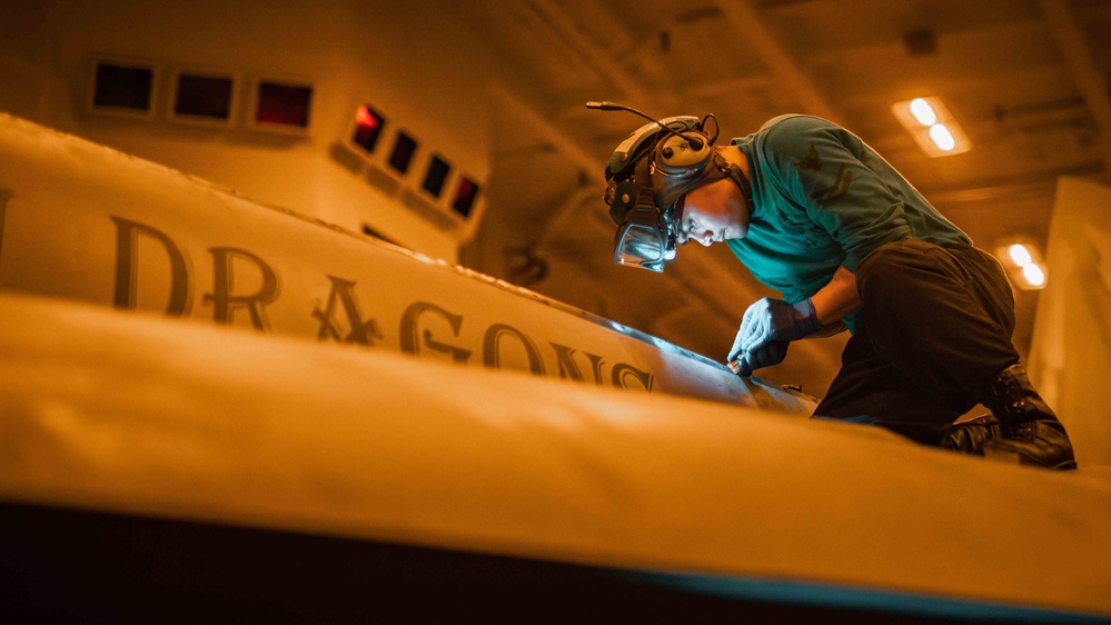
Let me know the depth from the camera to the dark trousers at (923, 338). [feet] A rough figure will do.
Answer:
Its depth is about 10ft.
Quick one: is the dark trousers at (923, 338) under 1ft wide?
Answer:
No
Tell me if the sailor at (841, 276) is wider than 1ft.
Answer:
Yes
